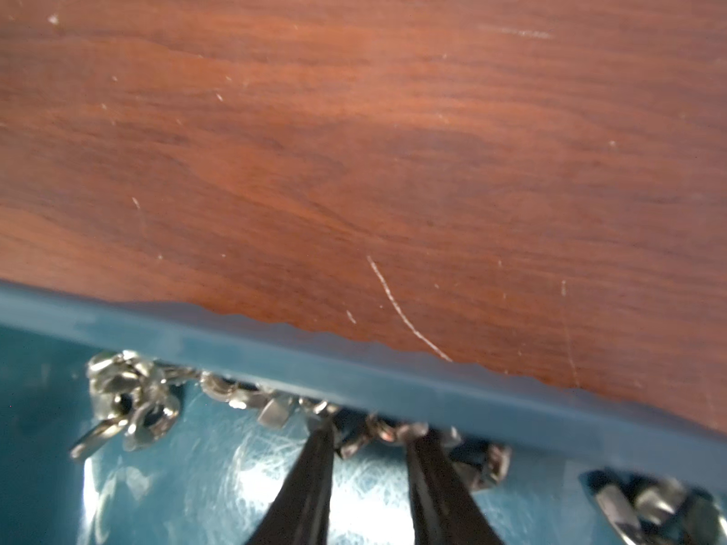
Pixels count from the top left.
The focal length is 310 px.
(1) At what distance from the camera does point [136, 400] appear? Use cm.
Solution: Depth: 10.5 centimeters.
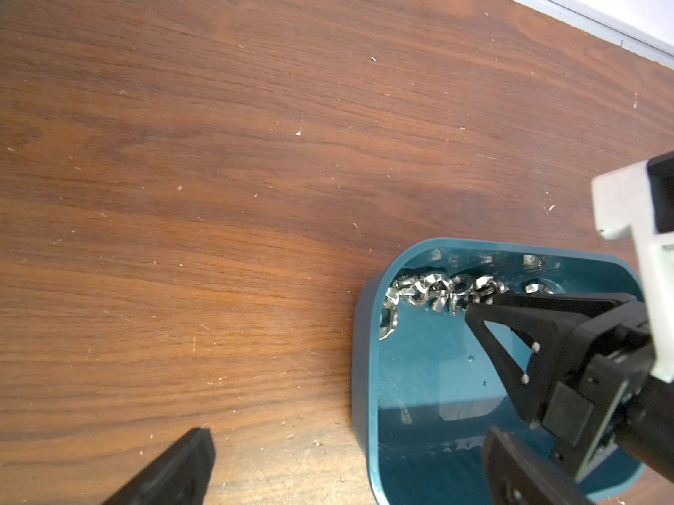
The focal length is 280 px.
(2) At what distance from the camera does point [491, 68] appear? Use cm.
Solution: Depth: 29.4 centimeters.
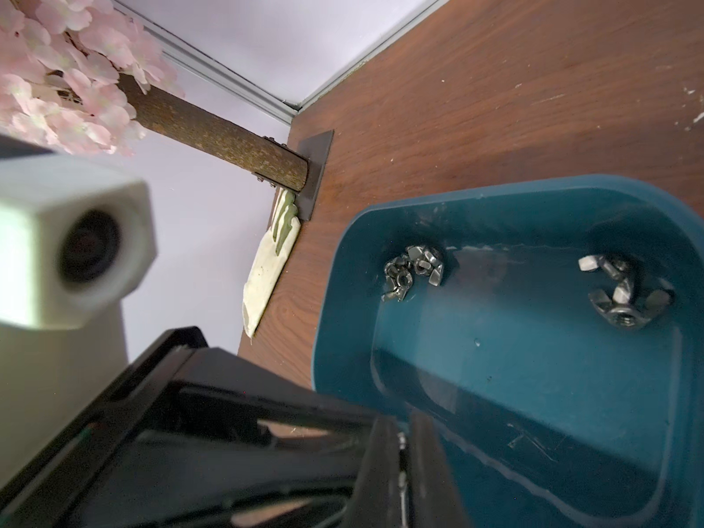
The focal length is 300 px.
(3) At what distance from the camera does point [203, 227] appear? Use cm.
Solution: Depth: 66.6 centimeters.
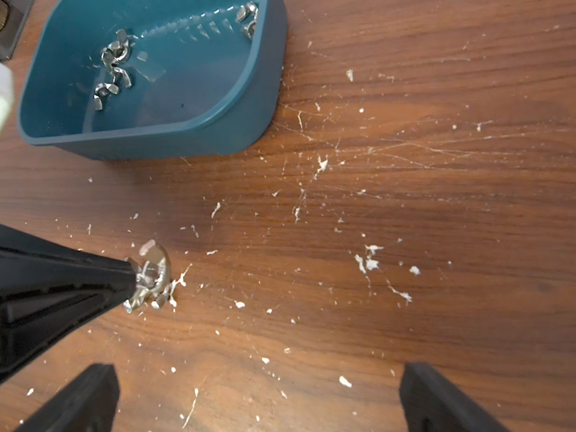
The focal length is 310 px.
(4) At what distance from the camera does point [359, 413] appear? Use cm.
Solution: Depth: 18.4 centimeters.
